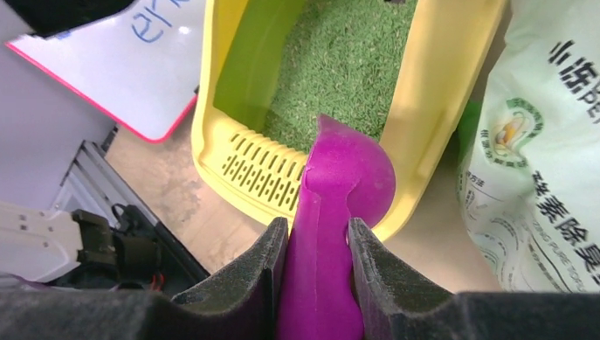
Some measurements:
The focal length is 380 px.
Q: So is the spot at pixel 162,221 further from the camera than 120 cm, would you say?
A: no
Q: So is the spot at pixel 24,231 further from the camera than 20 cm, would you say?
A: yes
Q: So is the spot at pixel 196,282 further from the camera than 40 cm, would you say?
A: yes
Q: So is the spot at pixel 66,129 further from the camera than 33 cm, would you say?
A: yes
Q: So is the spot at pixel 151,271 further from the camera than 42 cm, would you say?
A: yes
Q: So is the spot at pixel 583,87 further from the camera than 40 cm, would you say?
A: no
